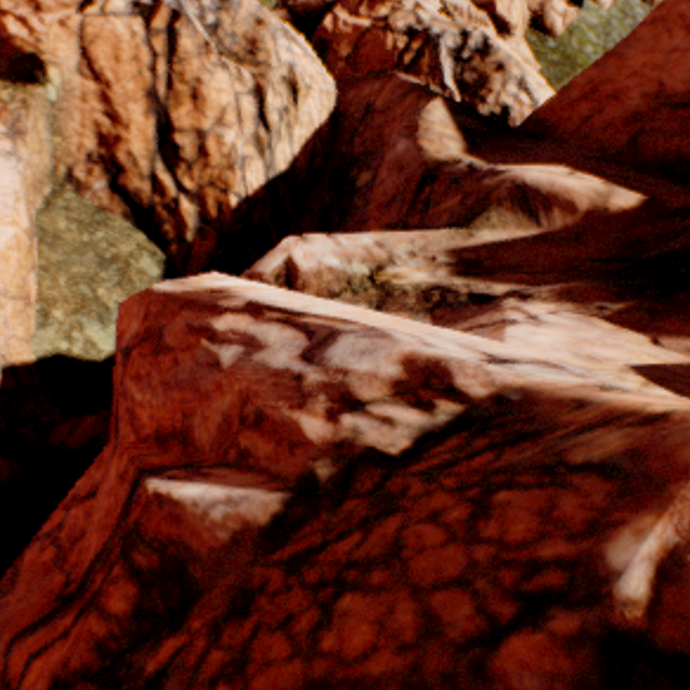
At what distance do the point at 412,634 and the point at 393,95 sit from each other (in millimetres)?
26335

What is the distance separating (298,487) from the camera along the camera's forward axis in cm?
692

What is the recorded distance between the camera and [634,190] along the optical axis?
61.0 ft

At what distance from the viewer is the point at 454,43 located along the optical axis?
32.0 metres

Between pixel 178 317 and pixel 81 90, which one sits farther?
pixel 81 90

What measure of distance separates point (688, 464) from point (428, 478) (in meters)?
2.09

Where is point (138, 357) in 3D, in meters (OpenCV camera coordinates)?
(-2.64, 0.18, 9.77)

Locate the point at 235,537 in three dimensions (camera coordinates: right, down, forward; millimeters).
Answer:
(-951, 1690, 6596)

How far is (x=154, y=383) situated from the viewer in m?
9.31

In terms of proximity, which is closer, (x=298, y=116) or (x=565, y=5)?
(x=298, y=116)

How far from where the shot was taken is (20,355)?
59.0 ft

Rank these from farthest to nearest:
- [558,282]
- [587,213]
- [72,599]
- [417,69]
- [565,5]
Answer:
[565,5] → [417,69] → [587,213] → [558,282] → [72,599]

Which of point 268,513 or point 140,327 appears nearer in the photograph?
point 268,513

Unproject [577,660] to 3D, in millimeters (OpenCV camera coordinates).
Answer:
(1164, 1575, 3703)

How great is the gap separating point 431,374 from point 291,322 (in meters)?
1.92

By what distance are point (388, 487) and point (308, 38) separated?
32.8 meters

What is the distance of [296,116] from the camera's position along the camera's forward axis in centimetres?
2707

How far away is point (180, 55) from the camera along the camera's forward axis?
24.4 metres

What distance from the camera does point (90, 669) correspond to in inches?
247

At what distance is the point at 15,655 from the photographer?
804cm

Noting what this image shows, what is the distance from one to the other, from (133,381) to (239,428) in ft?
8.26

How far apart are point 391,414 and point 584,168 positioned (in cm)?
1516

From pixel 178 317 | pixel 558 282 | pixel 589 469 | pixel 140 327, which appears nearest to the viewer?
pixel 589 469
